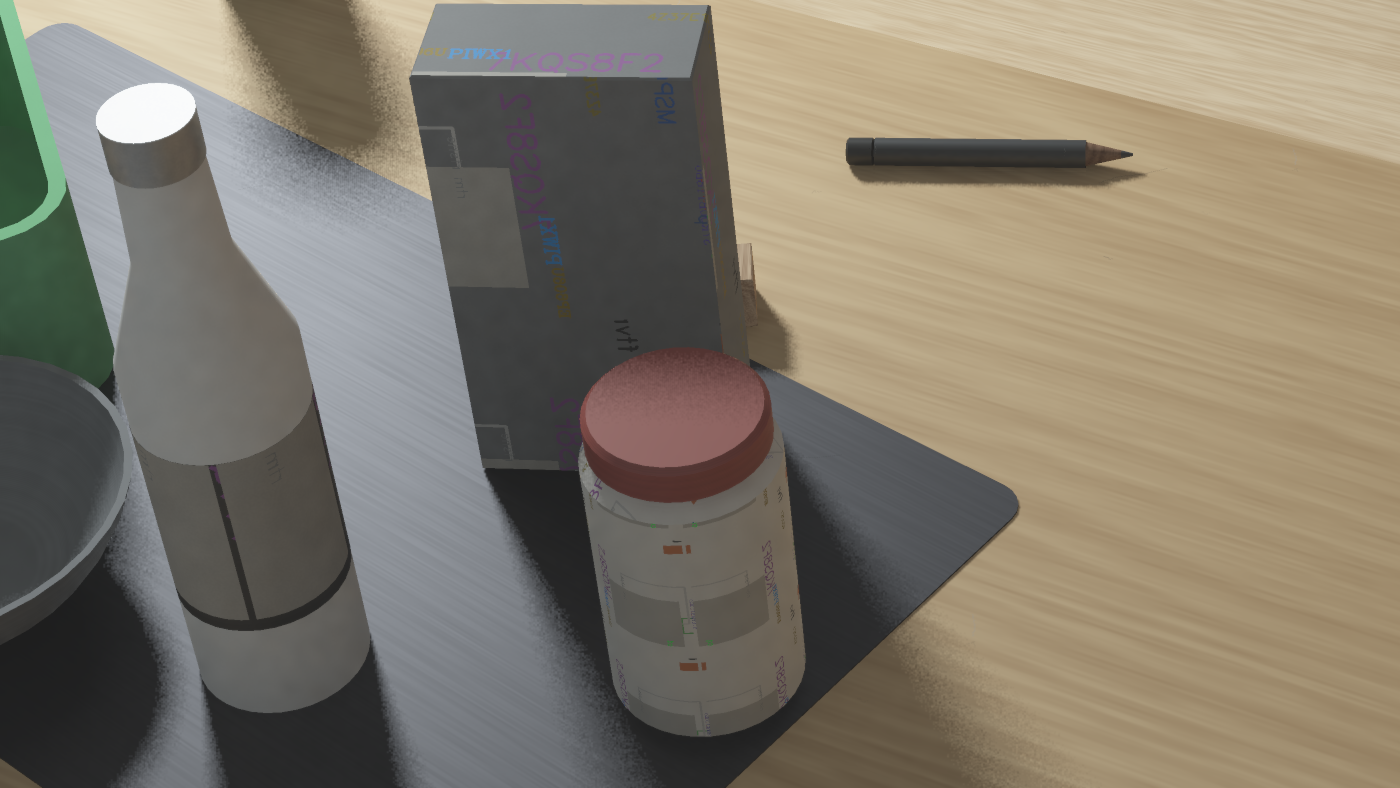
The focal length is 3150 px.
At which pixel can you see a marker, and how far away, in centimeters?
[978, 152], 125.3 centimeters

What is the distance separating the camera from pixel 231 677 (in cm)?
106.2

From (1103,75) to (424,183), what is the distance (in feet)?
3.64

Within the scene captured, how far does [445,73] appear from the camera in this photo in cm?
103.5

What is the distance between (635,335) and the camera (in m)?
1.10

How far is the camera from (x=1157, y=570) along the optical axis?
3.551ft

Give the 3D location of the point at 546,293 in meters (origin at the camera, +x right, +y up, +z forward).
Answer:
(-0.053, 0.035, 1.090)

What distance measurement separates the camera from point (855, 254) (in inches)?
48.28

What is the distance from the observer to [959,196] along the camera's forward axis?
124.8 cm

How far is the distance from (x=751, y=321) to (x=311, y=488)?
236mm

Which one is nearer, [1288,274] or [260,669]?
[260,669]

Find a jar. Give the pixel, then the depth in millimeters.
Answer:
(692, 541), 976 millimeters

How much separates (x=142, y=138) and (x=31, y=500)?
0.861 feet

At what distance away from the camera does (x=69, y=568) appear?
106.7 centimetres

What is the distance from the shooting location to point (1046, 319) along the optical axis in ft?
3.89

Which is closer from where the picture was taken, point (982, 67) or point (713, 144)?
point (713, 144)

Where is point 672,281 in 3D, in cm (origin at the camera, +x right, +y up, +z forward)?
(-0.9, 3.9, 107.8)

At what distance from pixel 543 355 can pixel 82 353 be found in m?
0.20

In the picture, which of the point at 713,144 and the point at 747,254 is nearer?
the point at 713,144
